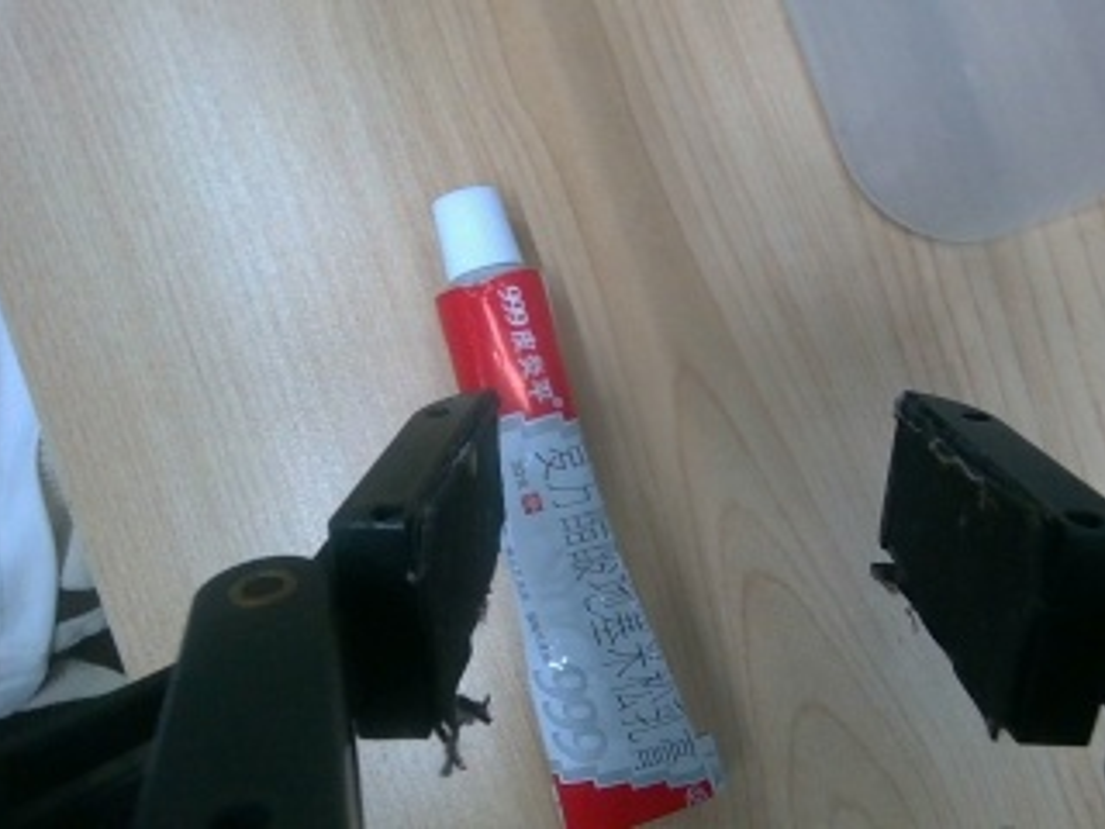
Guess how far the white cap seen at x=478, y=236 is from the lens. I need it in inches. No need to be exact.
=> about 6 in
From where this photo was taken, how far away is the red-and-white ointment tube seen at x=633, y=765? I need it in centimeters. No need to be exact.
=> about 14 cm
